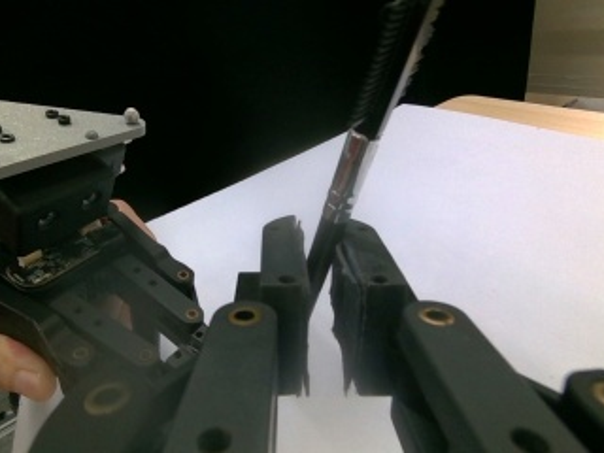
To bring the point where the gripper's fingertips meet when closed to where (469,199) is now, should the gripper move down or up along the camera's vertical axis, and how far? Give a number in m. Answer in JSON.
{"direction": "up", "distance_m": 0.029}

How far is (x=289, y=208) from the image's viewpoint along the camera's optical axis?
41.1 cm

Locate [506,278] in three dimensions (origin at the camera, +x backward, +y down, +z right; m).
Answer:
(-0.264, 0.033, 0.128)

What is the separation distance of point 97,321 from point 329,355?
0.14 metres

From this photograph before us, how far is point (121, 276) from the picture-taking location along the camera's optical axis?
0.17 meters

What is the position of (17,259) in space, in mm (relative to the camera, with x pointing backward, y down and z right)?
(-151, 13, -110)

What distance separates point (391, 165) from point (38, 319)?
0.36 m

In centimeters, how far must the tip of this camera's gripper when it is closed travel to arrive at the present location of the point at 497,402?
6.6

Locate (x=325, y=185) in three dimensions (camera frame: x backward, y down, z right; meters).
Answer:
(-0.431, -0.042, 0.024)

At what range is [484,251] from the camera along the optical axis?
0.946 ft

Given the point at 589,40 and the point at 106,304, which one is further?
the point at 589,40

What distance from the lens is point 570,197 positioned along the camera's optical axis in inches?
12.25

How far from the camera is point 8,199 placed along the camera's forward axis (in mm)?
129

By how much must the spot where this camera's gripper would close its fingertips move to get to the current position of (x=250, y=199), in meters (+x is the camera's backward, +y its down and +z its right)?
(-0.340, -0.037, -0.060)

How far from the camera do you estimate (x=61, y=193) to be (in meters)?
0.14

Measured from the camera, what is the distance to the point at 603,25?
4.201 ft

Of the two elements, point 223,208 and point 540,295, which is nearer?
point 540,295

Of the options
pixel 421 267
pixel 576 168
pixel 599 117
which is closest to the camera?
pixel 421 267

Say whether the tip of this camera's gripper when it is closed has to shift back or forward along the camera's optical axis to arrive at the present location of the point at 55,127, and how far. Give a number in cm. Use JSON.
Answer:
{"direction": "forward", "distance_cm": 2.7}

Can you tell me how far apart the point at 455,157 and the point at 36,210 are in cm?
36.7

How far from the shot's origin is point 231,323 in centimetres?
6.8

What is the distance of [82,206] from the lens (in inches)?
6.13

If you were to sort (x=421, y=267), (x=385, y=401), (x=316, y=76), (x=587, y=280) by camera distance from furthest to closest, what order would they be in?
(x=316, y=76) > (x=421, y=267) > (x=587, y=280) > (x=385, y=401)

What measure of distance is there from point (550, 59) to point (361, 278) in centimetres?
171.3

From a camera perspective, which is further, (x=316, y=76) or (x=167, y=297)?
(x=316, y=76)

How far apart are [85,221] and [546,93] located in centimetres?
172.7

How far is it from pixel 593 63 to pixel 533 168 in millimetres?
1317
